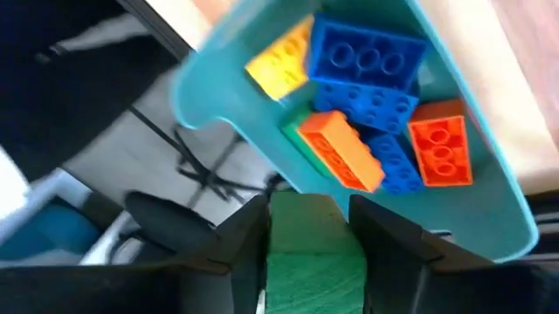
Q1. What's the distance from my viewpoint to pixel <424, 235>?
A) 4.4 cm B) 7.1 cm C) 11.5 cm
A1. B)

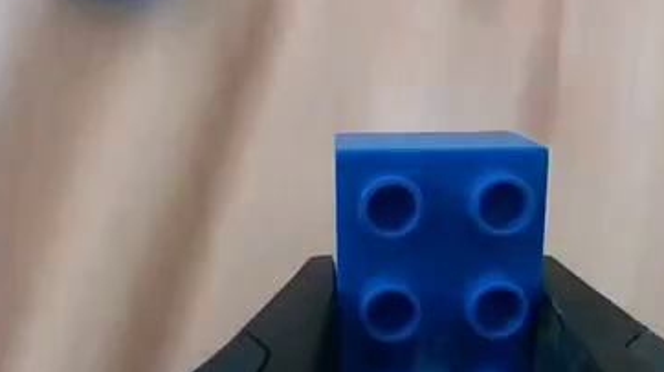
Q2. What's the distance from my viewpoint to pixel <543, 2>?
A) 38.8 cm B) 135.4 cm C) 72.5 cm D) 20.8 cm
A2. D)

